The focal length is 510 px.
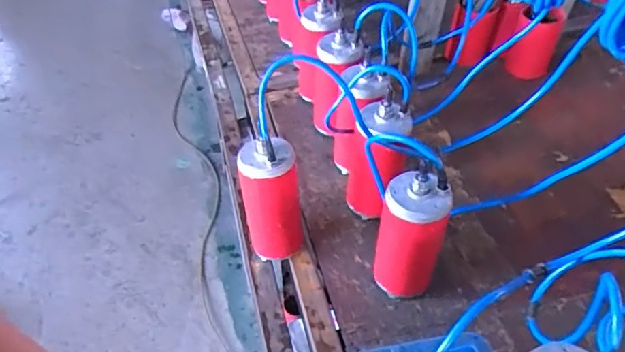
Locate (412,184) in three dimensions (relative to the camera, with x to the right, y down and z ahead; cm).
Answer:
(11.4, 1.1, 59.2)

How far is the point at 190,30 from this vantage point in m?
2.528

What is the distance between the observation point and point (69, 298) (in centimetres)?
159.3

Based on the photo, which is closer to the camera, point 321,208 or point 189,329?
point 321,208

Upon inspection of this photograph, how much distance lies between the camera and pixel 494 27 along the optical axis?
3.199 feet

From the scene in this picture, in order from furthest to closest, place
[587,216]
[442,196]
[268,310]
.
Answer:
[587,216]
[268,310]
[442,196]

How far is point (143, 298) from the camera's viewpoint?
5.090 ft

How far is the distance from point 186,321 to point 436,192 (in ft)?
3.757

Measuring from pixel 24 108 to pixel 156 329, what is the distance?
127.9 cm

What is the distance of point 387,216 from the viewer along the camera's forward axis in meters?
0.615

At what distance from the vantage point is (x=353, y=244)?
0.750 metres

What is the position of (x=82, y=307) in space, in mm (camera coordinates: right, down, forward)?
(-736, 420, 1560)

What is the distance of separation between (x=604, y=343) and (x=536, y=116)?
0.587m

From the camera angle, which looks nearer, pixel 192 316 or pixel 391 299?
pixel 391 299

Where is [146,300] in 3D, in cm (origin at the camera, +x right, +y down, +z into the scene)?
(-51.9, 39.0, 154.4)

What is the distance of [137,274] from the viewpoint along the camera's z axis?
1612 mm

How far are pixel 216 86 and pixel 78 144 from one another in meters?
1.268

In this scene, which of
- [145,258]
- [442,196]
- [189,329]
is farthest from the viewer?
[145,258]

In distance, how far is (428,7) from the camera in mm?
902

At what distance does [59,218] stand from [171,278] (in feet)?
1.702

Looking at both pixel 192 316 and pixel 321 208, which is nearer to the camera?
pixel 321 208

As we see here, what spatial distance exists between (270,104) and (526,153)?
453mm

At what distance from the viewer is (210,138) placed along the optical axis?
6.783ft
